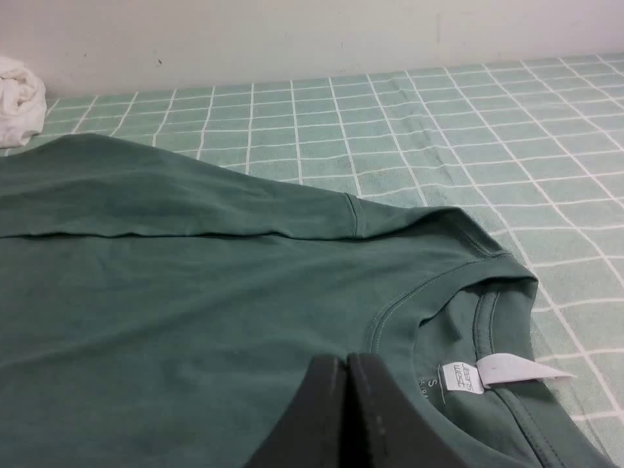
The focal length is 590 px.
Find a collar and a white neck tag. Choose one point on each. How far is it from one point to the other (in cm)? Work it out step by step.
Collar: at (418, 298), depth ≈ 37.1 cm
White neck tag: at (463, 376), depth ≈ 31.1 cm
Gap across the image ≈ 3.8 cm
Depth gap = 37.1 - 31.1 = 6.0 cm
Distance = √(gap across the image² + depth gap²) = √(3.8² + 6.0²) = 7.1 cm
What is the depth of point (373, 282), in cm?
38.9
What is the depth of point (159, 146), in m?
0.595
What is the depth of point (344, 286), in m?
0.387
